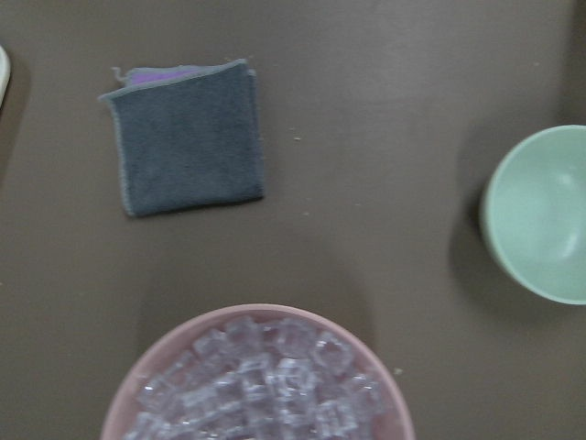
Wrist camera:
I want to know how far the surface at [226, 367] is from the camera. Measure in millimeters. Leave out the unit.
318
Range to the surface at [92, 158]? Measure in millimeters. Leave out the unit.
385
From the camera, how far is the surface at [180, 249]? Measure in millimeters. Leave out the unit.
377
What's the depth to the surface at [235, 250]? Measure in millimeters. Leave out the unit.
376
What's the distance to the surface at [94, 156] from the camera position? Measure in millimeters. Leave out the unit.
385
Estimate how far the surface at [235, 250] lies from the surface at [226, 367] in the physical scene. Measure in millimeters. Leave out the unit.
101
